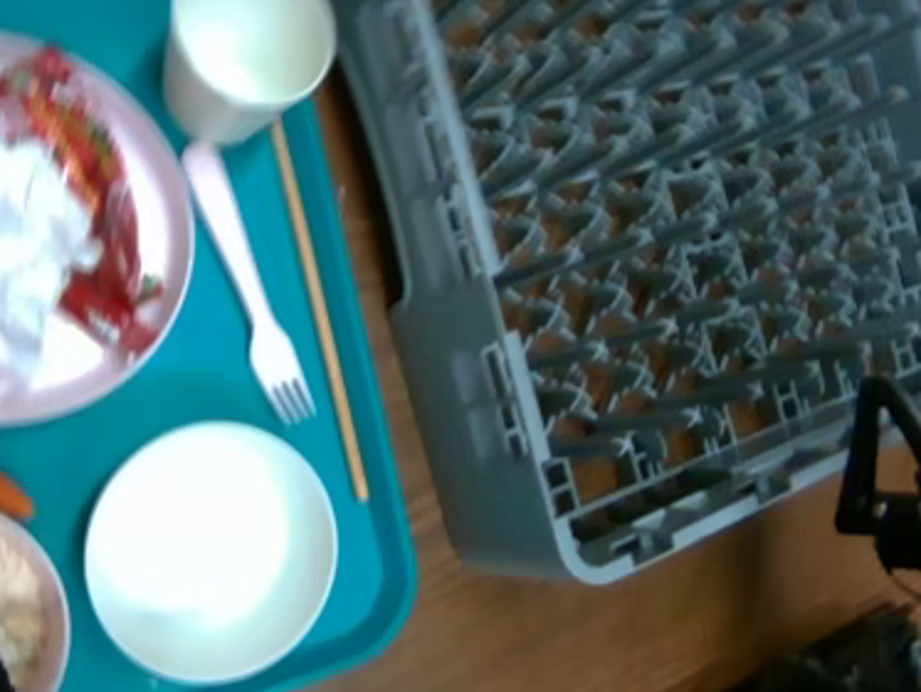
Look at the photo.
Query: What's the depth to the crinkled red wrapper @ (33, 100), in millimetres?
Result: Depth: 353 mm.
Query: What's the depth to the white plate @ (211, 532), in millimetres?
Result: Depth: 421 mm.
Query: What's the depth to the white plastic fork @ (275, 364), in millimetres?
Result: Depth: 439 mm.
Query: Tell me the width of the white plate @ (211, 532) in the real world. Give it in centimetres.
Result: Around 11.9 cm across.
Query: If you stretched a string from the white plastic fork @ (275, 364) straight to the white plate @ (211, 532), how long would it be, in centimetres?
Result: Estimated: 9.6 cm.
